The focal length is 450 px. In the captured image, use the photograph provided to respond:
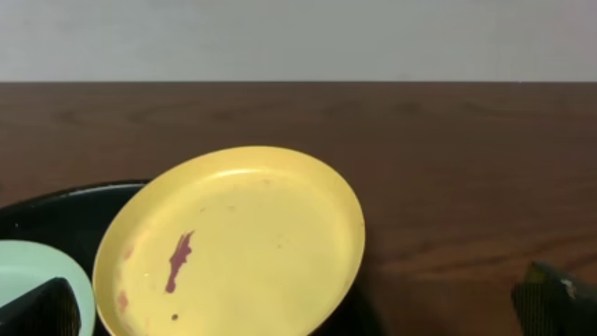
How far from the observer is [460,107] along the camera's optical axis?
533 millimetres

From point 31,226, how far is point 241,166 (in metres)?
0.178

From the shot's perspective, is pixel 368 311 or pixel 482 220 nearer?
pixel 368 311

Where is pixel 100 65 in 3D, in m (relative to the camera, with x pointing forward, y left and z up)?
(0.611, 0.279, 0.143)

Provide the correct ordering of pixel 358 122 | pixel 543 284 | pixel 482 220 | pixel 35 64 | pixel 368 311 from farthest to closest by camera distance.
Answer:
1. pixel 35 64
2. pixel 358 122
3. pixel 482 220
4. pixel 368 311
5. pixel 543 284

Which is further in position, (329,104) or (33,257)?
(329,104)

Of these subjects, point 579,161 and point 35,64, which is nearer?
point 579,161

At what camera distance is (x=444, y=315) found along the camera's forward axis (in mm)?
294

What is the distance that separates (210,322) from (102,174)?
21.4 cm

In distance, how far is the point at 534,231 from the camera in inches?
14.08

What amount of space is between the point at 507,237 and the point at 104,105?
46.4cm

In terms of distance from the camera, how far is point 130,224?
340mm

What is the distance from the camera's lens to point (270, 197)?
35.7 centimetres

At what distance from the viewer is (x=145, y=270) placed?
318 mm

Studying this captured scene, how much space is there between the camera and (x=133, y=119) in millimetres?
514

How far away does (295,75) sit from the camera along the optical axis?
0.606 metres

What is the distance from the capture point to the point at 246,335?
27.5cm

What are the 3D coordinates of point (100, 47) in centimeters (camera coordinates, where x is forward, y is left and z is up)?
(59.6, 27.2, 16.5)

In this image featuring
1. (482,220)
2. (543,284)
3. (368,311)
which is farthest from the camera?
(482,220)

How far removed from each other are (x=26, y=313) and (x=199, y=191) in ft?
0.941

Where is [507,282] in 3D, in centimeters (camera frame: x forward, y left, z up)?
(31.6, -14.3, -7.8)

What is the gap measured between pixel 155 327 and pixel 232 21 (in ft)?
1.330

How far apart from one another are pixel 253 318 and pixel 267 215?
8.5cm
